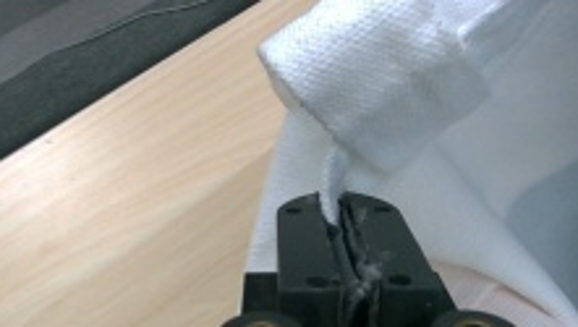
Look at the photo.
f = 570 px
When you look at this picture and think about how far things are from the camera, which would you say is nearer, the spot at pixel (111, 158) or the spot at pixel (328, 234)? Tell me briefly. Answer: The spot at pixel (328, 234), it seems.
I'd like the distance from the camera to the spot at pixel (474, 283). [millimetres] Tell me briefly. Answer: I'd estimate 181 millimetres.
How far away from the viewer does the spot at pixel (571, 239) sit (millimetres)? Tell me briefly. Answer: The camera is 203 millimetres from the spot at pixel (571, 239).
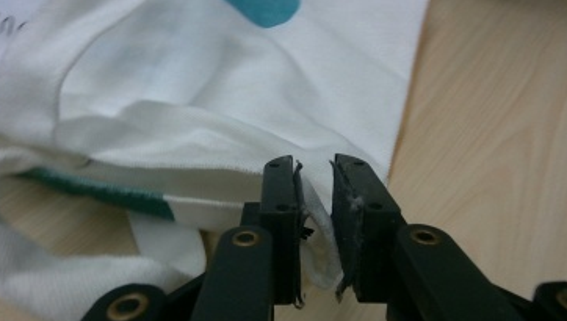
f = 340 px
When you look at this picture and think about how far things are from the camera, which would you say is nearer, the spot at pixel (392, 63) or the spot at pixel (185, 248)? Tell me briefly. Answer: The spot at pixel (185, 248), it seems.
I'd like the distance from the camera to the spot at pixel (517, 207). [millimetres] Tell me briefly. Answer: I'd estimate 150 millimetres.
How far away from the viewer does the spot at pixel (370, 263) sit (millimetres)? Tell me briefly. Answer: The camera is 77 millimetres from the spot at pixel (370, 263).
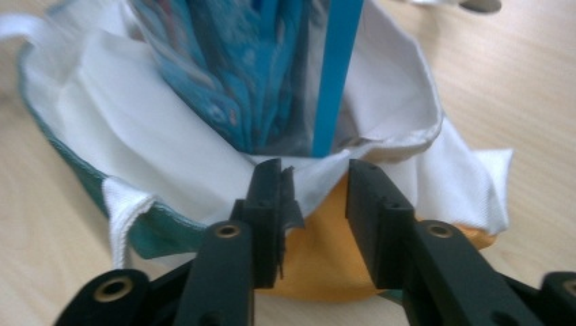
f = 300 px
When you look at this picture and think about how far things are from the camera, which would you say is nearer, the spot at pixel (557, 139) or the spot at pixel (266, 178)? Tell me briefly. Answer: The spot at pixel (266, 178), it seems.
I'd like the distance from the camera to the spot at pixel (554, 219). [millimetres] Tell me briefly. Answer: I'd estimate 196 millimetres.
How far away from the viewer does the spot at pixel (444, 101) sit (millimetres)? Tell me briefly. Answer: The camera is 252 millimetres from the spot at pixel (444, 101).
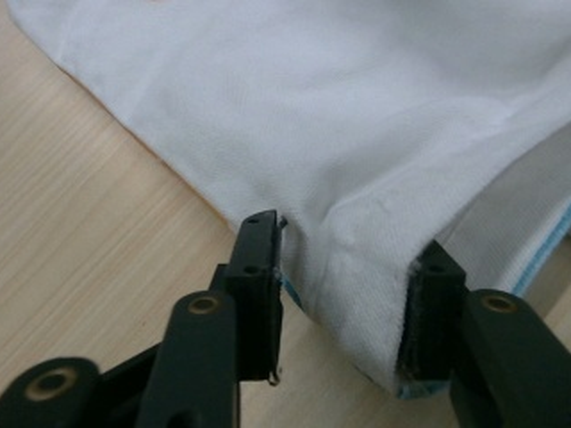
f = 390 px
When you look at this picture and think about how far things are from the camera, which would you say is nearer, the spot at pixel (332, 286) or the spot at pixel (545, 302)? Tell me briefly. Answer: The spot at pixel (332, 286), it seems.
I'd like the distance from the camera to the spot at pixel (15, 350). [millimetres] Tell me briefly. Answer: I'd estimate 164 millimetres.
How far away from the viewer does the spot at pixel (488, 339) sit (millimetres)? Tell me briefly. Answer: The camera is 60 millimetres from the spot at pixel (488, 339).
